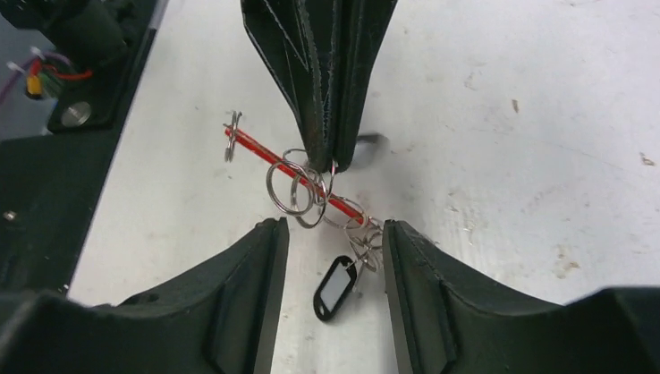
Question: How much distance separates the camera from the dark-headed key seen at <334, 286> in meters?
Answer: 0.246 metres or so.

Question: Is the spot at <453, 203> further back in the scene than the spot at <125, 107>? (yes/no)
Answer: no

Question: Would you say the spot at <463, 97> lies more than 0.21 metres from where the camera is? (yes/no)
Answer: yes

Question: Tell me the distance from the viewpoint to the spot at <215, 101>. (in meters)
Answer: That's 0.360 metres.

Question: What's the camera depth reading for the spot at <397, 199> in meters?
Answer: Maybe 0.275 metres.

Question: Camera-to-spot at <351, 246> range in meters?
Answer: The depth is 0.266 metres.

